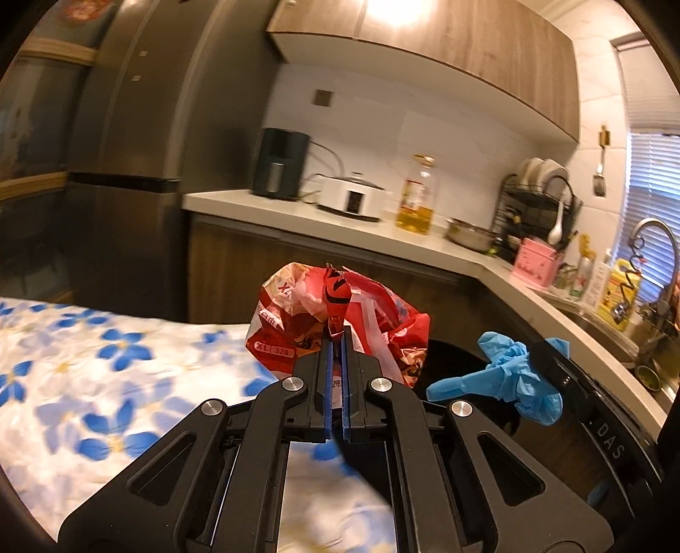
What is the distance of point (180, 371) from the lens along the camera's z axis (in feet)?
0.935

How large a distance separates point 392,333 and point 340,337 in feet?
0.135

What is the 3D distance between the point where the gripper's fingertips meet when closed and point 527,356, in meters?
0.135

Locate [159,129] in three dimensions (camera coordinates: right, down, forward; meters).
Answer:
(-0.514, -0.409, 0.533)

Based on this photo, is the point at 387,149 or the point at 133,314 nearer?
the point at 133,314

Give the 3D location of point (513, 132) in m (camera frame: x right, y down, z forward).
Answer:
(0.998, -0.780, 1.056)

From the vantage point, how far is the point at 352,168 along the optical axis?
1192 millimetres

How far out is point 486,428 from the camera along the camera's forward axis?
5.4cm

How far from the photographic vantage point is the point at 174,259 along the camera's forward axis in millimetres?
741

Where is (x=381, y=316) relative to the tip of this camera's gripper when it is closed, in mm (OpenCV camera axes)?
(25, -10, 9)

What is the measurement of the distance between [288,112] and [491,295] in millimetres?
1208

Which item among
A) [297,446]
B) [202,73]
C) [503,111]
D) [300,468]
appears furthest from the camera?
[503,111]

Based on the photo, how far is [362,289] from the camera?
145mm

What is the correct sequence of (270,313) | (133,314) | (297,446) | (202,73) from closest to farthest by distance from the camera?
(270,313)
(297,446)
(202,73)
(133,314)

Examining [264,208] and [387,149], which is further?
[387,149]

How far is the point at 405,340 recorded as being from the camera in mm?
140

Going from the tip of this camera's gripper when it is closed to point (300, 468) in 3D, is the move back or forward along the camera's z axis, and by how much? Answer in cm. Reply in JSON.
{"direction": "forward", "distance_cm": 8.2}

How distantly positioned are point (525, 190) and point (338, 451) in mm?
1277

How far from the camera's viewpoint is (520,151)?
1086 millimetres

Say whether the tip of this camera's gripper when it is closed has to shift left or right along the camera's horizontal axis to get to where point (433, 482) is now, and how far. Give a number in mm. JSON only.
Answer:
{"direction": "right", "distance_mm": 22}

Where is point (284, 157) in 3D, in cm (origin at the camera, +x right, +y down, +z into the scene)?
(-21.3, -46.4, 97.6)

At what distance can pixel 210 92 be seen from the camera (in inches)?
24.28

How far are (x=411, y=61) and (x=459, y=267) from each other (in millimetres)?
857

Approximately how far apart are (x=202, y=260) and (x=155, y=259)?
17.0 centimetres

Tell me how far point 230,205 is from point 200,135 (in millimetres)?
278

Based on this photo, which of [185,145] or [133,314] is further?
[133,314]

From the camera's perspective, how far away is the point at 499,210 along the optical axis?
1188 mm
